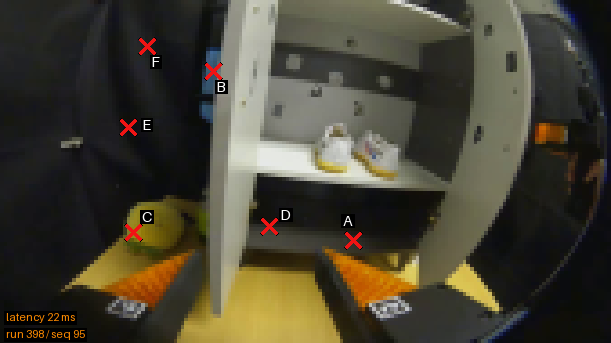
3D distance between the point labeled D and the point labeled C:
34.6 centimetres
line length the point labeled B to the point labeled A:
70.3 centimetres
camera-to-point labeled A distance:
54.4 centimetres
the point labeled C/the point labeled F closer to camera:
the point labeled C
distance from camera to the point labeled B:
63.3 centimetres
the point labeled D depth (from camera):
54.1 centimetres
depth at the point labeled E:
64.9 centimetres
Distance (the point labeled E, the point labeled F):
36.0 centimetres
